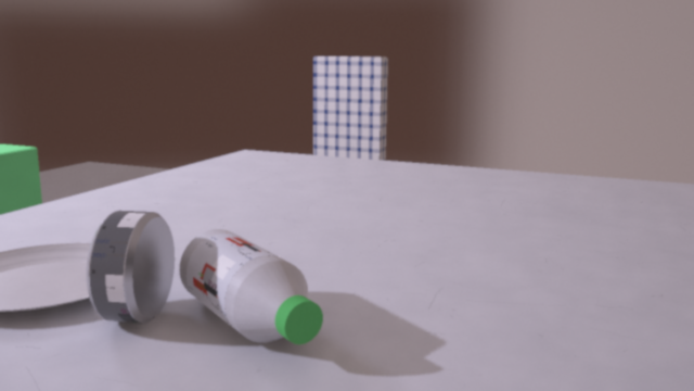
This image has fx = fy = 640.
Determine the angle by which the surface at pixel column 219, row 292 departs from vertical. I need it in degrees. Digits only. 11
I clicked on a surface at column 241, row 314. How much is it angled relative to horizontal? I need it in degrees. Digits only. 88
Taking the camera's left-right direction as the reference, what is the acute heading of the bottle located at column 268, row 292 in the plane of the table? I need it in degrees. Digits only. 54
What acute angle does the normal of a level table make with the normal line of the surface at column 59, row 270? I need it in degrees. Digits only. 0
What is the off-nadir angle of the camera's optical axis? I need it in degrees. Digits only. 77
